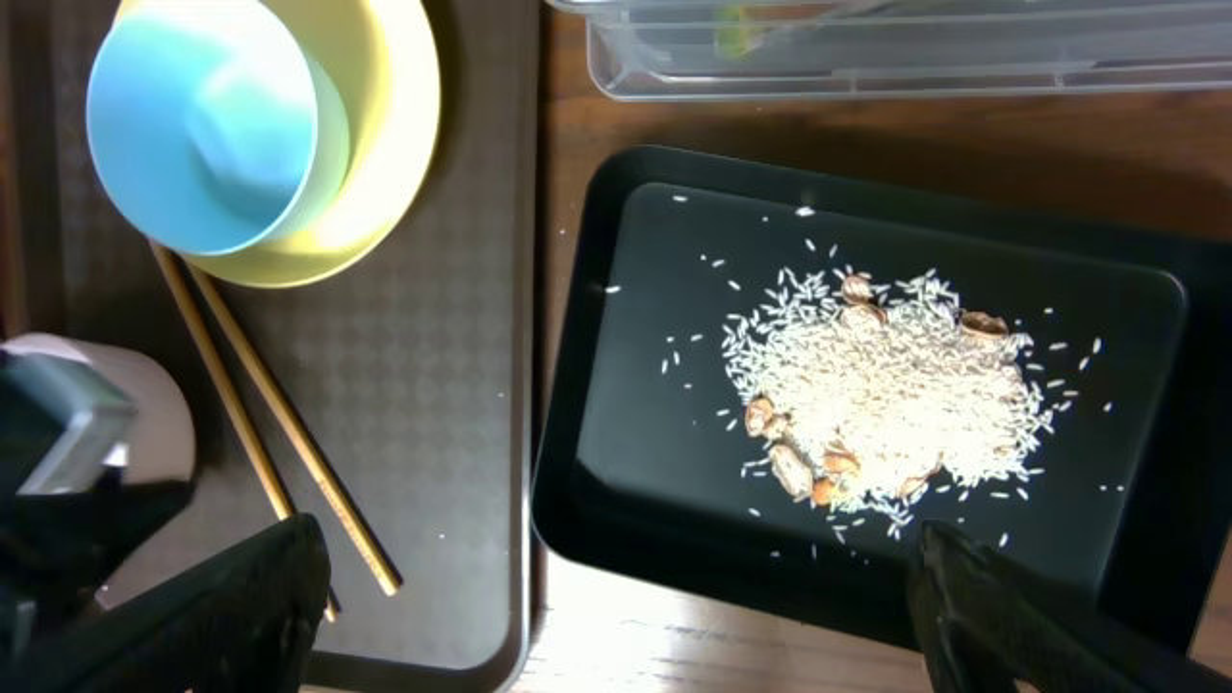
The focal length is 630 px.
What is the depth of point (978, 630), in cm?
7.1
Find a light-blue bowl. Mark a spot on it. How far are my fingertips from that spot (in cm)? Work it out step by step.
Where the fingertips would meet: at (608, 573), depth ~ 9.5 cm
Light-blue bowl: at (216, 114), depth ~ 32.5 cm
Ahead = object depth - fingertip depth = 32.5 - 9.5 = 23.0 cm
Right of the fingertips ~ -20.7 cm
Down from the fingertips ~ -15.5 cm
Straight-line distance = sqrt(ahead**2 + right**2 + down**2) = sqrt(23.0**2 + (-20.7)**2 + (-15.5)**2) = 34.6 cm
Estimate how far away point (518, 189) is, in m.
0.308
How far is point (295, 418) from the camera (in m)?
0.343
